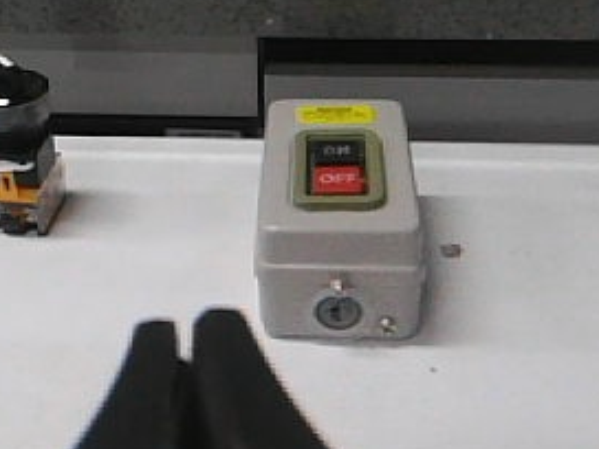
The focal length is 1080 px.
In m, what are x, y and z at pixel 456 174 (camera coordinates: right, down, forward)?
(0.071, -0.023, 0.506)

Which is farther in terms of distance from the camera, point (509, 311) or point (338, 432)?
point (509, 311)

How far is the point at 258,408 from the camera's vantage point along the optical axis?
9.3 centimetres

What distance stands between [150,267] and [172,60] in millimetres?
123

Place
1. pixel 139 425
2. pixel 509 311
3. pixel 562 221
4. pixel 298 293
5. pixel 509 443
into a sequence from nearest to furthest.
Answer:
1. pixel 139 425
2. pixel 509 443
3. pixel 298 293
4. pixel 509 311
5. pixel 562 221

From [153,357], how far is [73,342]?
31.1 cm

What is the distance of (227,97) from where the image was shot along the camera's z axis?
20.96 inches

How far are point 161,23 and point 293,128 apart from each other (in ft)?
0.332

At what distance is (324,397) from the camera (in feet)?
1.249

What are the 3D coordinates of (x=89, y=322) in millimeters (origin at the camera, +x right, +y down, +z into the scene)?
(-80, 37, 414)

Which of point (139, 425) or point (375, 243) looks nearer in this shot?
point (139, 425)

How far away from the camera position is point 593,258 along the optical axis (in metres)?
0.452

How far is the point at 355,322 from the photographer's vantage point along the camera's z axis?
39.6 centimetres

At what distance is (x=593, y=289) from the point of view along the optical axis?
43.4cm

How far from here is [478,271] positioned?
442 millimetres

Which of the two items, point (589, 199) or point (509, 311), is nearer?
point (509, 311)

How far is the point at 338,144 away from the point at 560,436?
5.12 inches

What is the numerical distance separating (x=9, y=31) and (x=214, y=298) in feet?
0.574

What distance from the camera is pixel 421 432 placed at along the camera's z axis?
0.369 metres

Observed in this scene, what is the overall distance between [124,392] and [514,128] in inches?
17.99

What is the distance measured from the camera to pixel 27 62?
0.520 meters

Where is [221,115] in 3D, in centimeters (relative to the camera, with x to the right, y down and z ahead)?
(-3.9, -5.4, 54.0)

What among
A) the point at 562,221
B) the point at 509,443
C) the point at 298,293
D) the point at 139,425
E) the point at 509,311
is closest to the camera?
the point at 139,425
